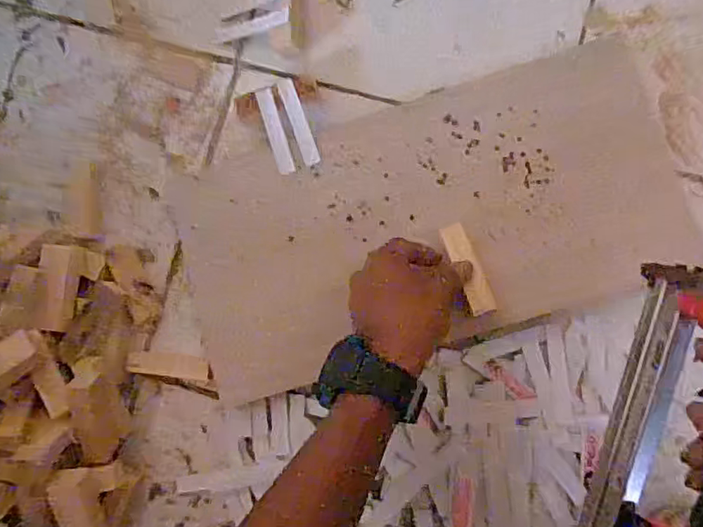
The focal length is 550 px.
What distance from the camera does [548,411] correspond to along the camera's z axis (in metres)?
0.445

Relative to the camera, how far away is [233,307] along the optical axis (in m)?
0.497

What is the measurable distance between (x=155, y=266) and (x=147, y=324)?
5.3cm

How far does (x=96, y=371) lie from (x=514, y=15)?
484 mm

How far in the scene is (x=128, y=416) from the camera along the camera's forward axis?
0.503 metres

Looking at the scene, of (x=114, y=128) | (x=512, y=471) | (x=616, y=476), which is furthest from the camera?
(x=114, y=128)

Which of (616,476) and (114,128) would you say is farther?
(114,128)

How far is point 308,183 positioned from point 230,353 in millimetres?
166

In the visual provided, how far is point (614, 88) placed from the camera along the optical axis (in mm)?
475

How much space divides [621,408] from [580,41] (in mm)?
318

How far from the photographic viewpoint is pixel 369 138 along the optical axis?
0.489m

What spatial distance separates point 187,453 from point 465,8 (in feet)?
1.558

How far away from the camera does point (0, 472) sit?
0.458 metres

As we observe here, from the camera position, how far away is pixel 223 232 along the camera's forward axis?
0.503 metres

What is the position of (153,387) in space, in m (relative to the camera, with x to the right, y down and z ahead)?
(-0.180, 0.113, 0.512)

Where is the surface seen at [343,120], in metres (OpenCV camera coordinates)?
(-0.007, -0.127, 0.493)

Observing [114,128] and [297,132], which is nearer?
[297,132]

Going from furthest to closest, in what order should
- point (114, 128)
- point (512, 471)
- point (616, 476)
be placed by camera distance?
point (114, 128) > point (512, 471) > point (616, 476)

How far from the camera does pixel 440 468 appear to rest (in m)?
0.441

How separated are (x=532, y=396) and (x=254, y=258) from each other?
265mm

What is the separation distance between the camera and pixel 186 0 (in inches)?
21.25

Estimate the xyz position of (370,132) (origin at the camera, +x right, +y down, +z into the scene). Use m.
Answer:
(0.017, -0.116, 0.490)

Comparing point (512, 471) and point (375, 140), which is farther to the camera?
point (375, 140)
